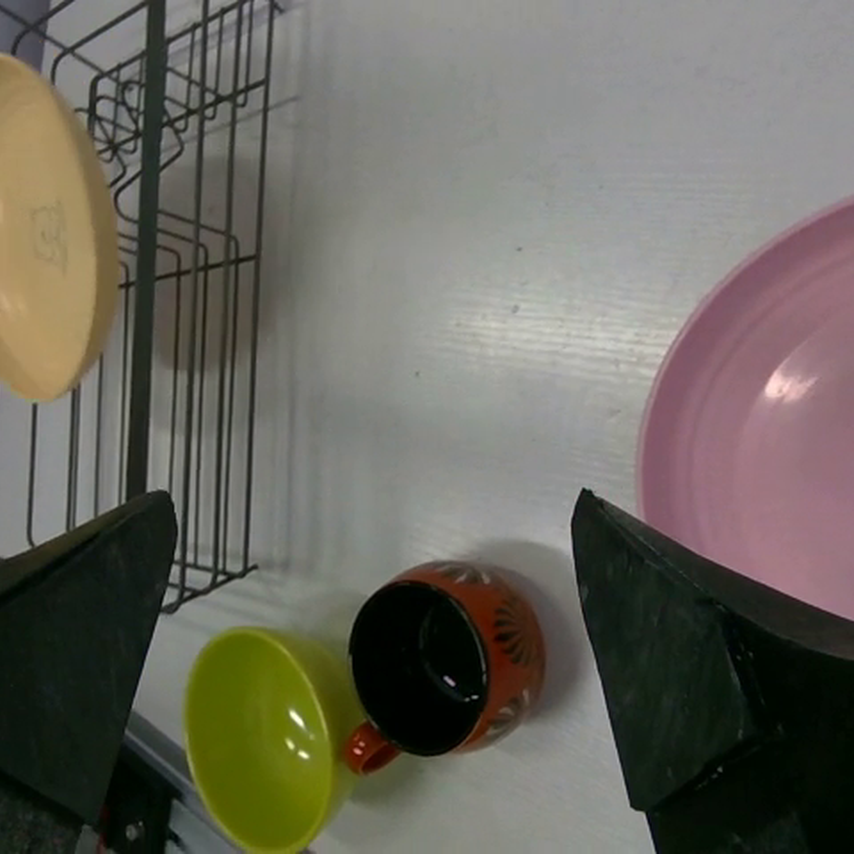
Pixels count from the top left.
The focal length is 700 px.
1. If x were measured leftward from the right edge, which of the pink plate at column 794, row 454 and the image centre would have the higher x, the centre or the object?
the centre
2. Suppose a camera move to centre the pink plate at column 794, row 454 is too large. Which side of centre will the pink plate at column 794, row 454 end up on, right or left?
left
